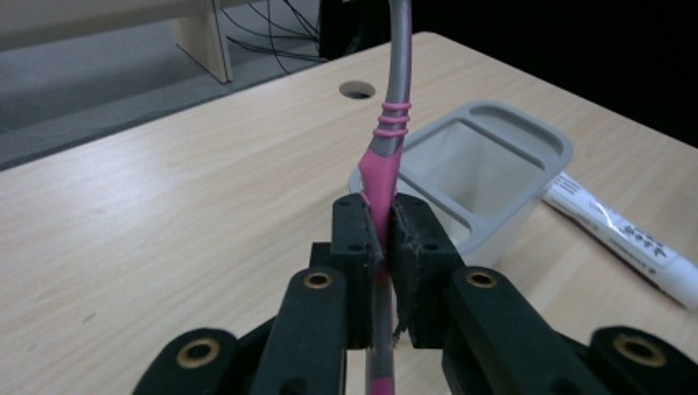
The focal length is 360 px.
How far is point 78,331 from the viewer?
236mm

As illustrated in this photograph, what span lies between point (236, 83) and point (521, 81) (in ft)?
4.608

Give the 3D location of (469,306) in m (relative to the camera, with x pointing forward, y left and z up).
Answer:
(0.062, -0.021, -0.019)

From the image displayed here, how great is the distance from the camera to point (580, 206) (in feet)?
1.062

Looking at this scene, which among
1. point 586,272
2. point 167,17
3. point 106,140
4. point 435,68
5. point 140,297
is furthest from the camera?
point 167,17

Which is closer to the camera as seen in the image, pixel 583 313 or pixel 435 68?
pixel 583 313

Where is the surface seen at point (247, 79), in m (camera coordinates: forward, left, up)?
(1.677, 0.477, 0.555)

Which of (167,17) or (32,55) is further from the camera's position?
(32,55)

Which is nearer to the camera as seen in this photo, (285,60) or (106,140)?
(106,140)

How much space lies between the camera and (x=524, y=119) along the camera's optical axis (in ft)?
0.817

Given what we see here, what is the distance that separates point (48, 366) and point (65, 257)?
3.38 inches

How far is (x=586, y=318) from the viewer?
270 mm

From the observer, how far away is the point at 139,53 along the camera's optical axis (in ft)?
5.923

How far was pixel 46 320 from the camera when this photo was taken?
0.239 metres

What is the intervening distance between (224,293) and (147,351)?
0.059m

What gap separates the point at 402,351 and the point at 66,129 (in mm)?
1605

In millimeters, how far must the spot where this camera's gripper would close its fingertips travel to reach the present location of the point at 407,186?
94

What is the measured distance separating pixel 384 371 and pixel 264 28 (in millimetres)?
2188

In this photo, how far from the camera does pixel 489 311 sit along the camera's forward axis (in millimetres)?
60

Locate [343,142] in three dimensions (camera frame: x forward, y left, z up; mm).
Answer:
(403, 7, 62)

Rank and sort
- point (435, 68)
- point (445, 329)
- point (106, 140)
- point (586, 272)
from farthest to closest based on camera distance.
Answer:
point (435, 68) → point (106, 140) → point (586, 272) → point (445, 329)

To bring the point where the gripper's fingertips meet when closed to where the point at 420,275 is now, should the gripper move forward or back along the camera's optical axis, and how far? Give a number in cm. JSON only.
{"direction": "back", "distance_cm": 3.8}

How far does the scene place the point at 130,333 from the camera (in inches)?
9.31

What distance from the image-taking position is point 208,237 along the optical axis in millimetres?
296

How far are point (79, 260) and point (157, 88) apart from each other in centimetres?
157.3

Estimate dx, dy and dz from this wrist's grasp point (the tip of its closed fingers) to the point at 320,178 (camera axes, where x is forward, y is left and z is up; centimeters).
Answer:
(24.4, 3.9, 2.7)

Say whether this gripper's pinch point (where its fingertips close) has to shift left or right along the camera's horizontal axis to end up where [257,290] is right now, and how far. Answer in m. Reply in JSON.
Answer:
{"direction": "left", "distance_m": 0.078}
